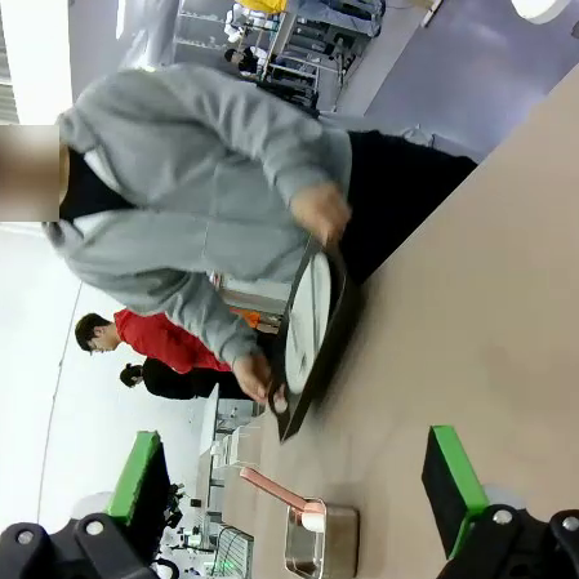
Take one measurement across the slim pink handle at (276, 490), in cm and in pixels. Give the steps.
Actual size ≈ 10.9 cm
Endpoints: (241, 470), (305, 507)
Apparent size = √((305 − 241)² + (507 − 470)²) = 74 px
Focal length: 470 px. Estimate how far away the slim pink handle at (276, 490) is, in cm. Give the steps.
Distance from the camera = focal length × actual size / apparent size = 470 × 10.9 / 74 = 69.2 cm
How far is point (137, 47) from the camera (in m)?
3.590
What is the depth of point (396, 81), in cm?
294.2
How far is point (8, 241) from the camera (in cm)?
468.0
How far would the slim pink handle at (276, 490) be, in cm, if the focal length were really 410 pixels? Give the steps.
Distance from the camera = focal length × actual size / apparent size = 410 × 10.9 / 74 = 60.4 cm
